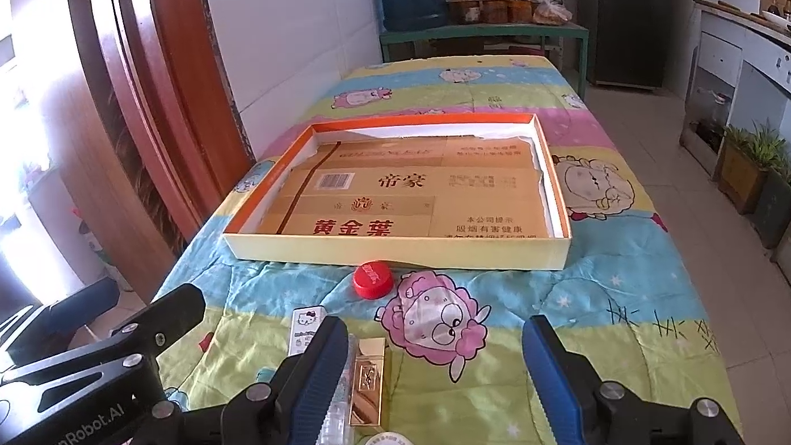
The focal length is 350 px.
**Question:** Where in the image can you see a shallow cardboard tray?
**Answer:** (x=395, y=252)

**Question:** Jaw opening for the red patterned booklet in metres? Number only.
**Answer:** not in frame

